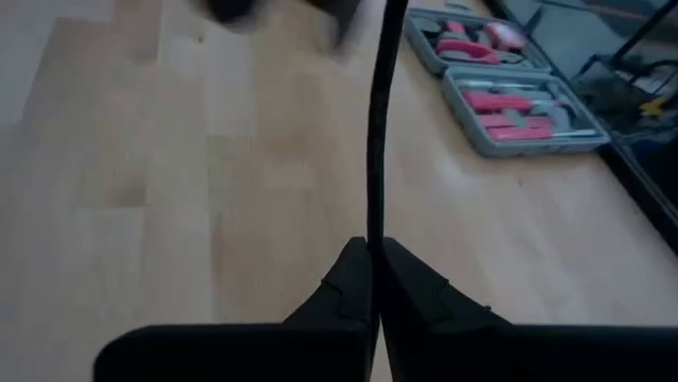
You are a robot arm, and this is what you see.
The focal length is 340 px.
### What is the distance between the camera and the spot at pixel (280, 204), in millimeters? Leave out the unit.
273

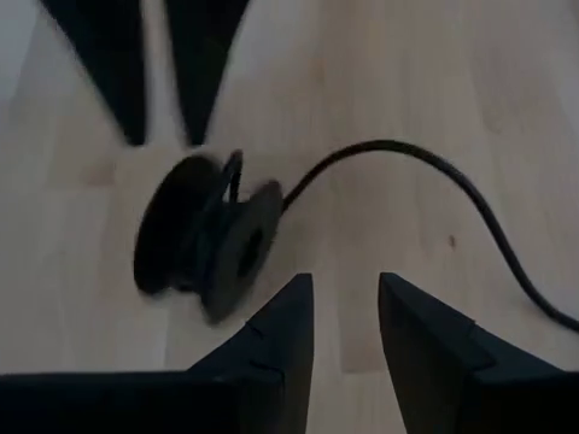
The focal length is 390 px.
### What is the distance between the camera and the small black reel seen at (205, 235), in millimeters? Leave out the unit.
155

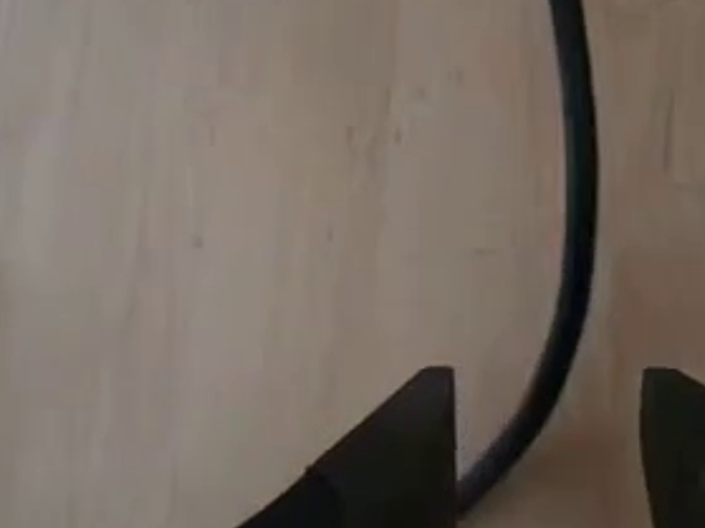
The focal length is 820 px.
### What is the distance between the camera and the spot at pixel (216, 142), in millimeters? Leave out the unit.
180

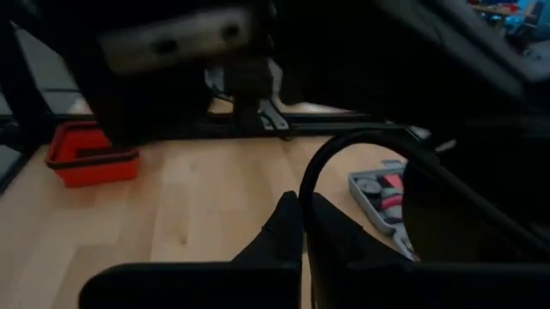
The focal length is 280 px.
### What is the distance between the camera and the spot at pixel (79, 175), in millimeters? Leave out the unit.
399

